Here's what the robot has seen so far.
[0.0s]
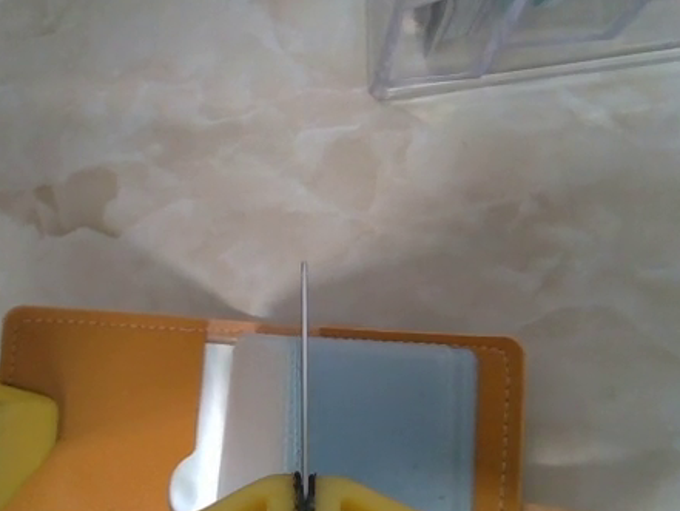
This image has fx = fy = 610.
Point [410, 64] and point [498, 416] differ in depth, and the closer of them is point [498, 416].
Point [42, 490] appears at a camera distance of 162 mm.
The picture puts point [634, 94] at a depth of 175 mm.
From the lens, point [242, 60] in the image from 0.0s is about 214 mm away.
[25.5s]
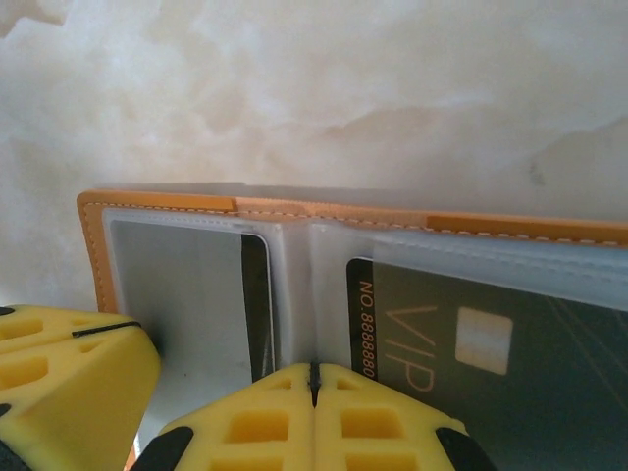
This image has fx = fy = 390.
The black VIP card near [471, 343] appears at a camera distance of 70 mm.
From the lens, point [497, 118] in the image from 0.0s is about 185 mm away.
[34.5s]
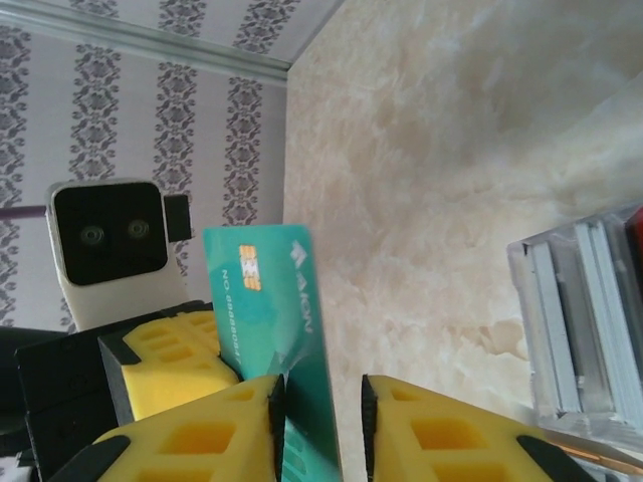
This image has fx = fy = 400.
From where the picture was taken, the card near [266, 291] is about 92 mm away.
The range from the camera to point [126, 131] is 716 mm.
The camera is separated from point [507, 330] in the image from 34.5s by 289 mm.
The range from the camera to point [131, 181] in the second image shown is 106 mm.
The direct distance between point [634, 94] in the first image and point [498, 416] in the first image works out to 97 mm.
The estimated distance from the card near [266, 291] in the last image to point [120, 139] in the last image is 741 mm.
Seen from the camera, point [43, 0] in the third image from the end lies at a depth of 248 mm.
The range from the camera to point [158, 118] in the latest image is 740 mm.
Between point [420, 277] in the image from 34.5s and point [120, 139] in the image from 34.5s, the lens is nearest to point [420, 277] in the image from 34.5s.
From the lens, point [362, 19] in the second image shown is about 70 mm away.
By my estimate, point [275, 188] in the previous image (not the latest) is 88 mm from the camera.
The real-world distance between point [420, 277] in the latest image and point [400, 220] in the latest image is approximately 69 mm.
